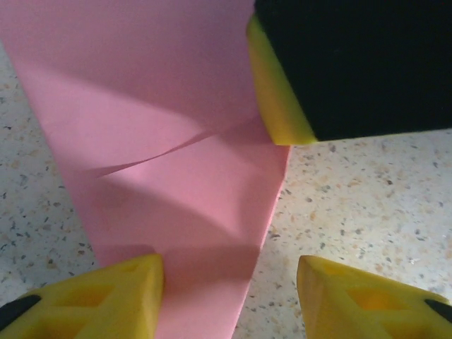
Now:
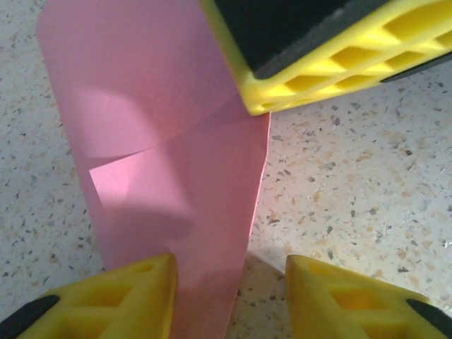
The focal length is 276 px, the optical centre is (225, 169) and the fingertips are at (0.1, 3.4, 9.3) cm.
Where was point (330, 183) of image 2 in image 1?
[324, 205]
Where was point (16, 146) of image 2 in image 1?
[0, 140]
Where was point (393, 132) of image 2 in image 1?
[378, 163]
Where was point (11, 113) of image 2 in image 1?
out of view
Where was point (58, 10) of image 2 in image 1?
out of view
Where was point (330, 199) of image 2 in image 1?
[324, 219]
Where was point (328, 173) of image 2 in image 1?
[323, 195]
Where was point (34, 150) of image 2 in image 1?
[23, 146]
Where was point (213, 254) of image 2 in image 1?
[218, 263]
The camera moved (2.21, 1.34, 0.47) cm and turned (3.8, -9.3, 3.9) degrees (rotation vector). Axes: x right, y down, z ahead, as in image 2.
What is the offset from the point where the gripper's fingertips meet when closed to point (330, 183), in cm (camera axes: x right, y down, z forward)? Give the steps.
In image 1: (324, 205)
Lens distortion: small
With the camera's turn undone = (324, 205) rotated by (-3.8, 9.3, -3.9) degrees = (383, 218)
Disparity in x = 383 - 330 = 53 px
Pixels from centre = 383 - 225 = 158 px
Depth = (focal length * move right - pixels from centre * move ahead) / disparity = (276 * 2.21 - 158 * 0.47) / 53 = (609.96 - 74.26) / 53 = 535.7 / 53 = 10.1 cm
Right of the camera = (x - centre x) * depth / focal length = (330 - 225) * 10.1 / 276 = 3.8 cm
Down from the camera = (y - centre y) * depth / focal length = (183 - 169) * 10.1 / 276 = 0.5 cm
From the fingertips = (right, down, depth) - fingertips = (3.8, 0.5, 10.1) - (0.1, 3.4, 9.3) = (3.7, -2.9, 0.8) cm
Would closing now pinch that exact spot? no
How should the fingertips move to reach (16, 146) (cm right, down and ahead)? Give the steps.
In image 1: (0, 140)
Lens distortion: small
With the camera's turn undone = (0, 140) rotated by (-3.8, 9.3, -3.9) degrees = (66, 173)
Disparity in x = 66 - 16 = 50 px
Pixels from centre = 66 - 225 = -159 px
Depth = (focal length * move right - pixels from centre * move ahead) / disparity = (276 * 2.21 - (-159) * 0.47) / 50 = (609.96 - (-74.73)) / 50 = 684.69 / 50 = 13.7 cm
Right of the camera = (x - centre x) * depth / focal length = (16 - 225) * 13.7 / 276 = -10.4 cm
Down from the camera = (y - centre y) * depth / focal length = (146 - 169) * 13.7 / 276 = -1.1 cm
From the fingertips = (right, down, depth) - fingertips = (-10.4, -1.1, 13.7) - (0.1, 3.4, 9.3) = (-10.5, -4.5, 4.4) cm
Would closing now pinch that exact spot? no
